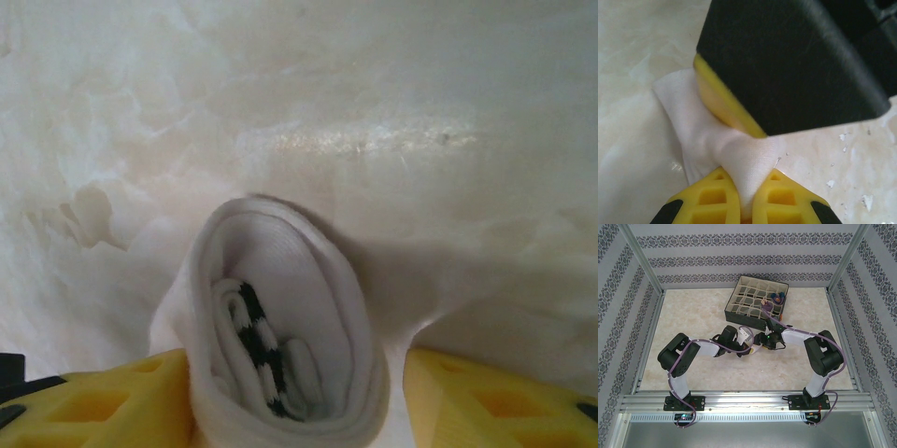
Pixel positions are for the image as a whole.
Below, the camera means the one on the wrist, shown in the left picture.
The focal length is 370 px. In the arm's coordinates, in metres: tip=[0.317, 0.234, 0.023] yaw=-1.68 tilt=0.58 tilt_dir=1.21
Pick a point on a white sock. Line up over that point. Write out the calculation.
White sock: at (309, 279)
Going straight down, the gripper lands at: (301, 366)
Error right in the image: about -0.002 m
Error up in the image: about 0.021 m
Image right, in the arm's axes = (cos(yaw), sin(yaw)) = (cos(-1.68), sin(-1.68)) = (-0.109, -0.994)
Image up, in the arm's axes = (-sin(yaw), cos(yaw)) = (0.994, -0.109)
Move = error right * image right + error up * image up = -0.002 * (-0.109, -0.994) + 0.021 * (0.994, -0.109) = (0.021, 0.000) m
Target = tip + move = (0.317, 0.234) + (0.021, 0.000) = (0.338, 0.234) m
Length of the move = sqrt(0.021^2 + 0.000^2) = 0.021 m
Lined up already (within 0.02 m)? 0.021 >= 0.02, so no
